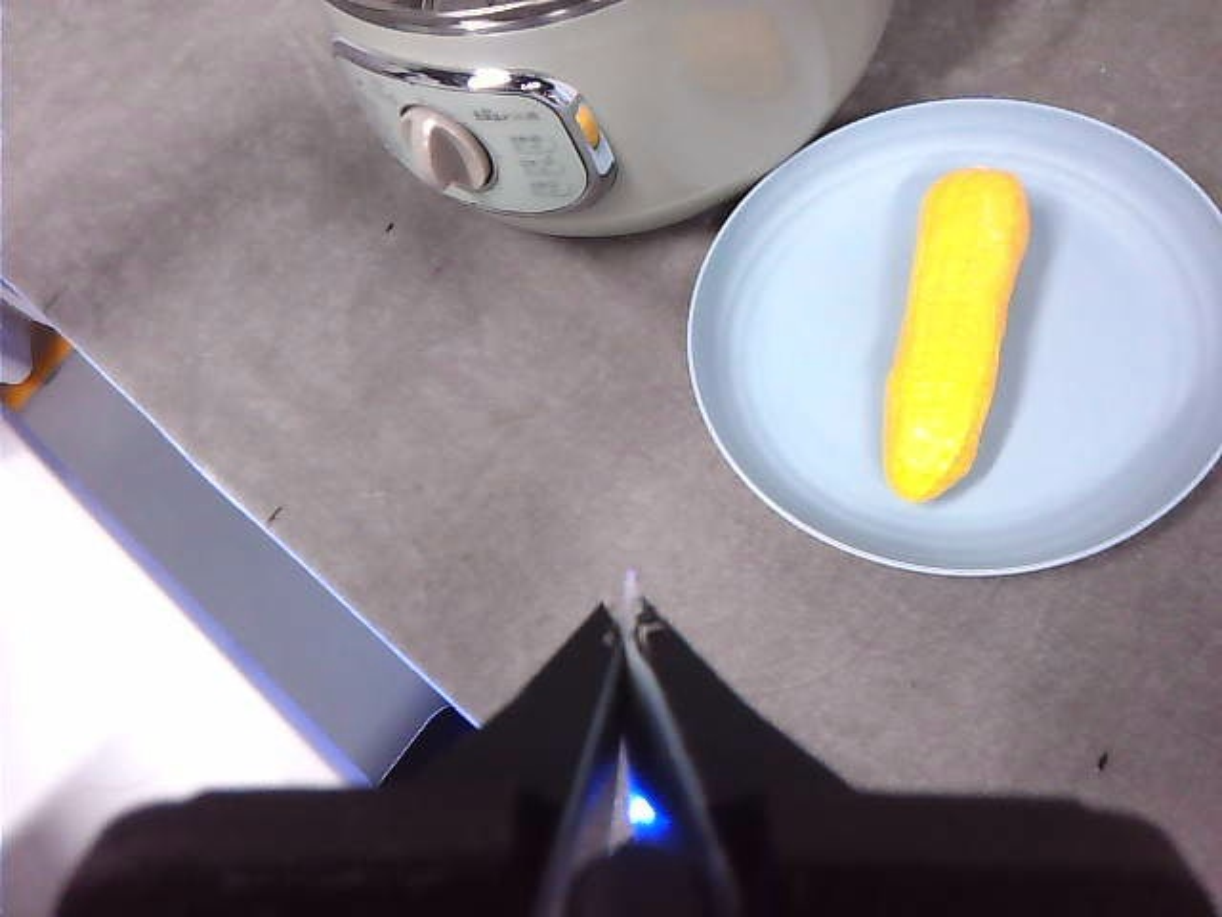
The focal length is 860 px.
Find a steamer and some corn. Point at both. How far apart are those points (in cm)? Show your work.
Steamer: pixel (726, 115), depth ≈ 33.1 cm
Corn: pixel (953, 331), depth ≈ 31.2 cm
Offset in the image plane ≈ 11.7 cm
Depth offset = 33.1 − 31.2 = 1.9 cm
Distance = √(offset in the image plane² + depth offset²) = √(11.7² + 1.9²) = 11.9 cm
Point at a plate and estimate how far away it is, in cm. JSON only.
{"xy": [1127, 383], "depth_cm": 31.9}
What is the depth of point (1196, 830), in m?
0.270
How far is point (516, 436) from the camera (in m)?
0.384
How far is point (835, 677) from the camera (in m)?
0.313
